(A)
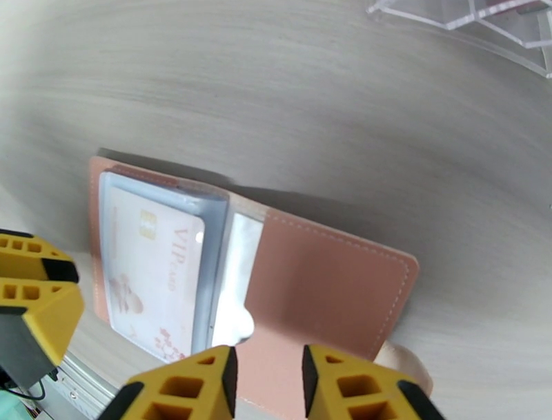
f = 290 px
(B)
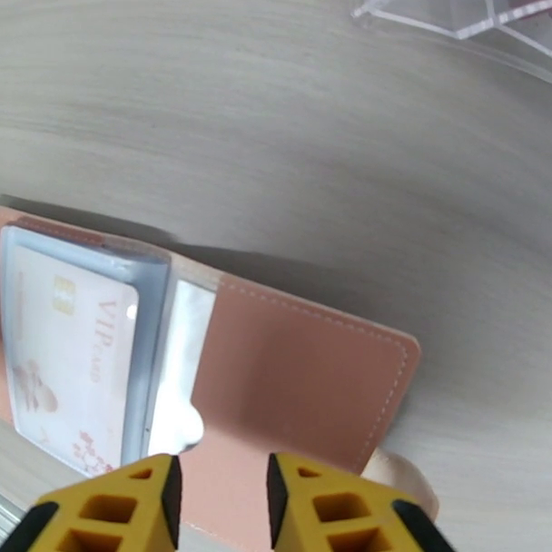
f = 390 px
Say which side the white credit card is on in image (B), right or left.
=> left
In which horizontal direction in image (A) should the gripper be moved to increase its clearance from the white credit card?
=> right
